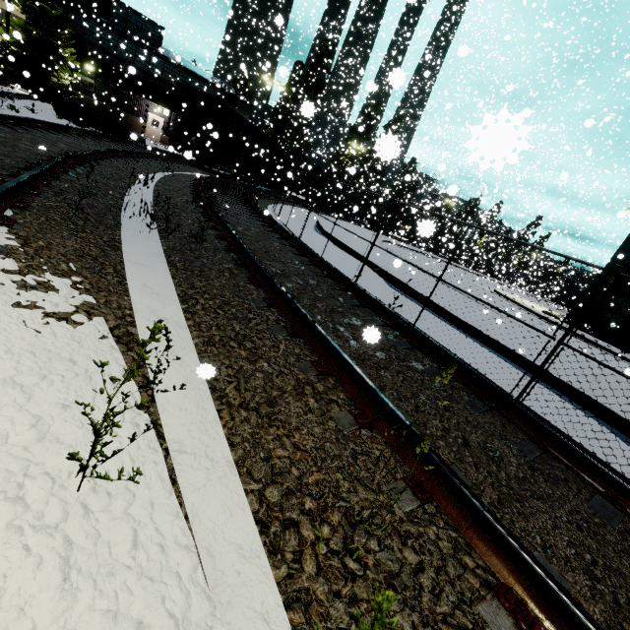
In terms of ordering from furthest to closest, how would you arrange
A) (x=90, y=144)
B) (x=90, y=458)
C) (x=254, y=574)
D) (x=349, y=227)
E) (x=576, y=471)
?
(x=349, y=227), (x=90, y=144), (x=576, y=471), (x=254, y=574), (x=90, y=458)

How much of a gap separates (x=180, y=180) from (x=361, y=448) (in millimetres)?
12791

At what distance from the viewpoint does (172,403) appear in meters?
2.09

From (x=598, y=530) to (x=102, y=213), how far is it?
22.5 feet

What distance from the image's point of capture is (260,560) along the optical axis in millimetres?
1446

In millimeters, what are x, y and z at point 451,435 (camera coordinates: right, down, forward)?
(1229, 1087, 2840)

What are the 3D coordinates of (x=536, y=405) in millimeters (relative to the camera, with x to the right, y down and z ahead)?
(3479, 1412, 4938)

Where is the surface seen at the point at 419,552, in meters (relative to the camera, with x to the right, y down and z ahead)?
(0.55, 1.25, 1.65)

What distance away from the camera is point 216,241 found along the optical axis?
567 centimetres

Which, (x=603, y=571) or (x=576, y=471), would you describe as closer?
(x=603, y=571)

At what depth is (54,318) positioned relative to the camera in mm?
2223

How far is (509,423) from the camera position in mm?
3521

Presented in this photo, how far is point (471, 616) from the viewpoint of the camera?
1453 mm

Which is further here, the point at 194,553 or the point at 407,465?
the point at 407,465

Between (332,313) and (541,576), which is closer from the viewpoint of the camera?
(541,576)

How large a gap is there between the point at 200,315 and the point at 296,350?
1065 millimetres

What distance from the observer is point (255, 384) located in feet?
8.21

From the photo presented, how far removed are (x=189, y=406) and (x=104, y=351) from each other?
2.31ft

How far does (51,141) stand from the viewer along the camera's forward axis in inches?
340

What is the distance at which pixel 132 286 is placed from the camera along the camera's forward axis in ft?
10.8

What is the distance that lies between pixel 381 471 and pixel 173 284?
119 inches

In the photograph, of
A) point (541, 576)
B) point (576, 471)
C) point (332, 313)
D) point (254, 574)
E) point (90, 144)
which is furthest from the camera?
point (90, 144)

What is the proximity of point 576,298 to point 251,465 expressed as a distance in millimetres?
53448
